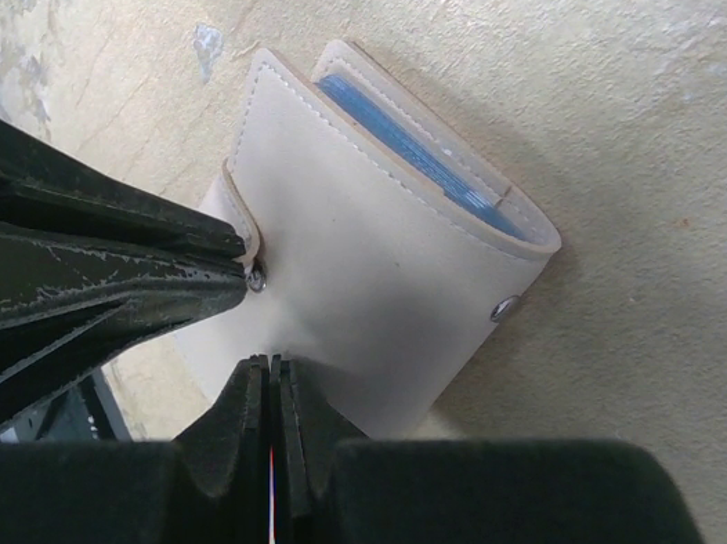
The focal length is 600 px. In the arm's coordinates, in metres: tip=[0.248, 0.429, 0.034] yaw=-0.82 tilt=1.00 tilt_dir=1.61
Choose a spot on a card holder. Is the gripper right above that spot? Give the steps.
Card holder: pixel (402, 243)
Where the gripper would land: (348, 358)
Error right in the image ≈ 0.033 m
Error up in the image ≈ 0.038 m
Image right, in the arm's axes = (cos(yaw), sin(yaw)) = (cos(-0.82), sin(-0.82)) = (0.682, -0.731)
Image up, in the arm's axes = (-sin(yaw), cos(yaw)) = (0.731, 0.682)
Move = error right × image right + error up × image up = 0.033 × (0.682, -0.731) + 0.038 × (0.731, 0.682) = (0.050, 0.002) m
Goal = tip + move = (0.248, 0.429) + (0.050, 0.002) = (0.298, 0.431) m
Length of the move = √(0.050² + 0.002²) = 0.050 m
Lined up (within 0.02 m)? 0.050 ≥ 0.02, so no
